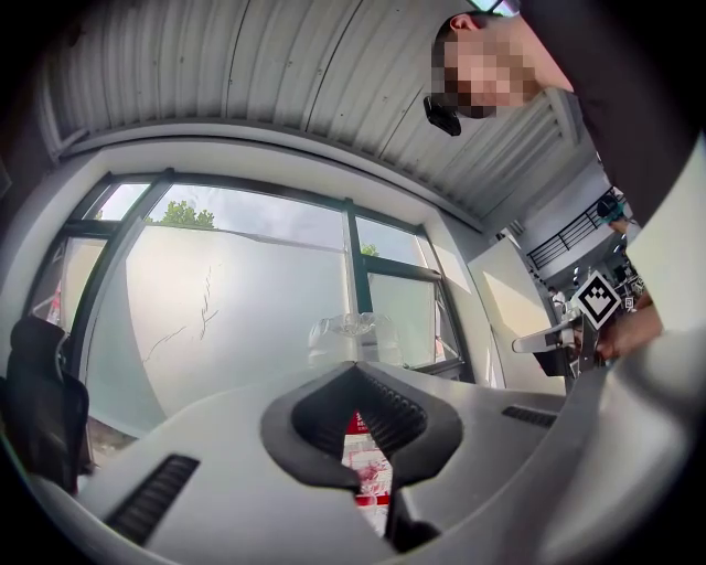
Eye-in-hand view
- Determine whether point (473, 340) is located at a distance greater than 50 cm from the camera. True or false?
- true
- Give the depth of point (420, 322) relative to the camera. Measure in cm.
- About 119.4 cm from the camera.
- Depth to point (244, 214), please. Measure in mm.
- About 1026 mm from the camera.
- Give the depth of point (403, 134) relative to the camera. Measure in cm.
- Around 119.3 cm.
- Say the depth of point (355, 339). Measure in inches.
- 13.1 in, roughly.
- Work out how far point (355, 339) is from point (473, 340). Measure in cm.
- 129.8 cm
